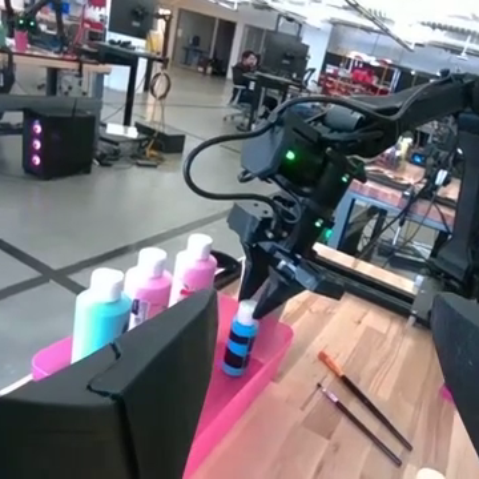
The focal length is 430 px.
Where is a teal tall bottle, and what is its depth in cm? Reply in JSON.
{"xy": [101, 317], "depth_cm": 39.1}
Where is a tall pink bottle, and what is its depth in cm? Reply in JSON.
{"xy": [196, 265], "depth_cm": 51.3}
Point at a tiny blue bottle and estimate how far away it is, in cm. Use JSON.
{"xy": [244, 326], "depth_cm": 52.8}
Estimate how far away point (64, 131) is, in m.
3.316
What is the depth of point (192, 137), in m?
4.980
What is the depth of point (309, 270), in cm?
45.3
